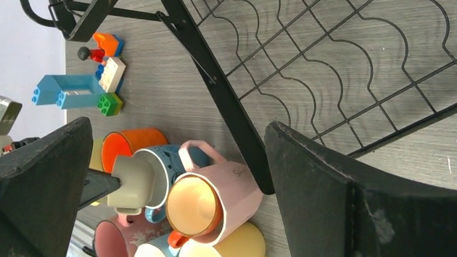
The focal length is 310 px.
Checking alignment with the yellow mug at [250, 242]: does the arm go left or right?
Right.
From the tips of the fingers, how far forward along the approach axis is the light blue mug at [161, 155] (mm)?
Approximately 115mm.
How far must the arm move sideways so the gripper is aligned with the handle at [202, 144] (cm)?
2.7cm to the right.
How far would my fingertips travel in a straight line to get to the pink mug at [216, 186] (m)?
Approximately 0.216m.
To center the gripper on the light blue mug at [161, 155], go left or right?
Left.
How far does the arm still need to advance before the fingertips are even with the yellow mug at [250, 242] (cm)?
Approximately 2.2cm.
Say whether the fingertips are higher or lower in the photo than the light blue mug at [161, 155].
Higher.
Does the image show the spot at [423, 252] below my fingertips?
Yes.
